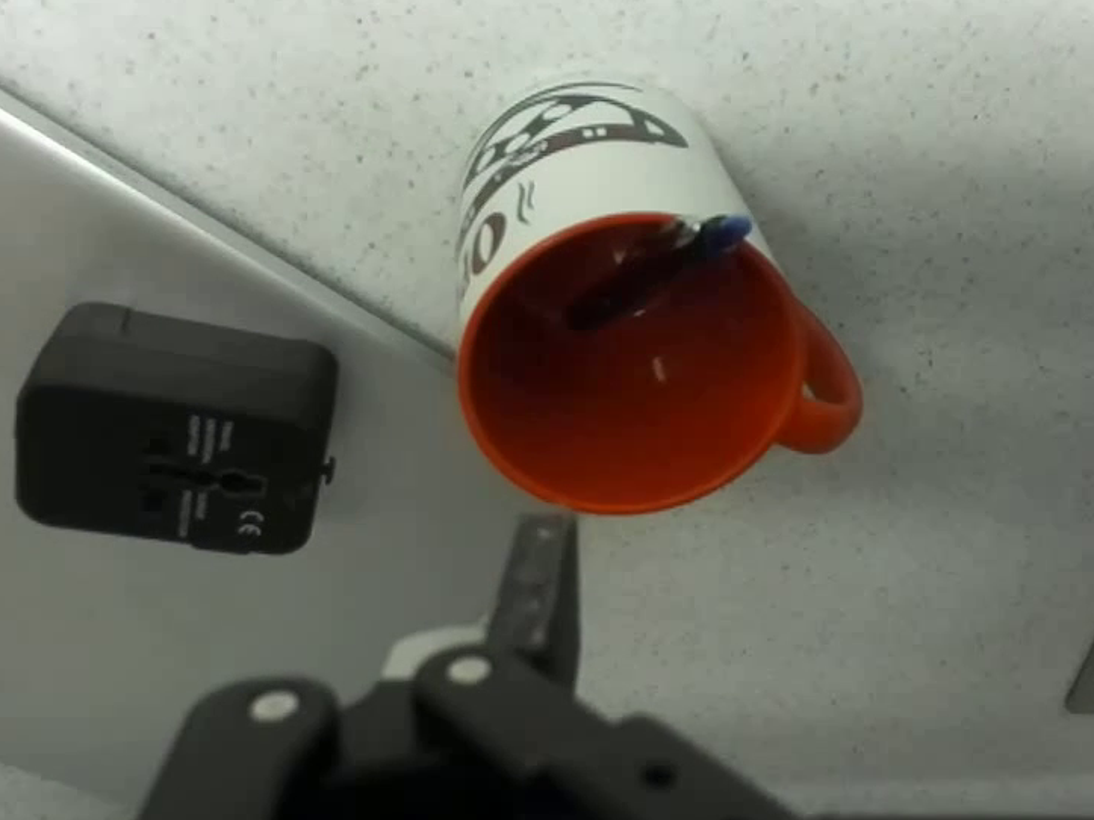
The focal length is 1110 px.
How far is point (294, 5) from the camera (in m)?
0.290
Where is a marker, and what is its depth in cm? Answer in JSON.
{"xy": [639, 285], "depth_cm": 26.5}
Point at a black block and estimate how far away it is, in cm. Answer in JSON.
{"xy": [176, 431], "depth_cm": 28.8}
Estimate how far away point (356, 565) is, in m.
0.377
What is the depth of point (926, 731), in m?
0.511
